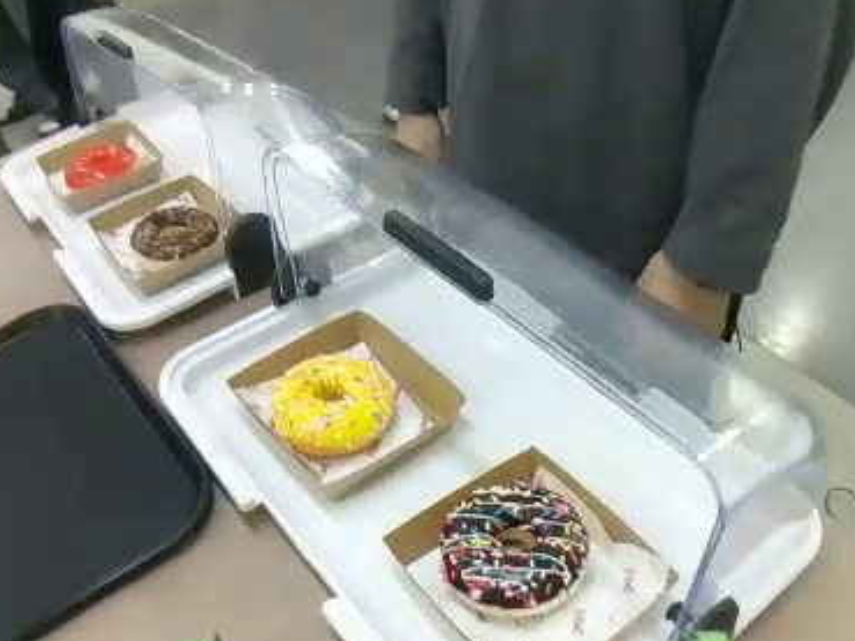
Query: From the camera's view, which side of the yellow donut at pixel x=334, y=401 should you push, right or left, to slide it toward the chocolate donut at pixel x=515, y=542?
Result: Left.
Query: After turning the image a quarter turn clockwise, would the chocolate donut at pixel x=515, y=542 sit below or above the yellow donut at pixel x=334, y=401?
Result: Below.
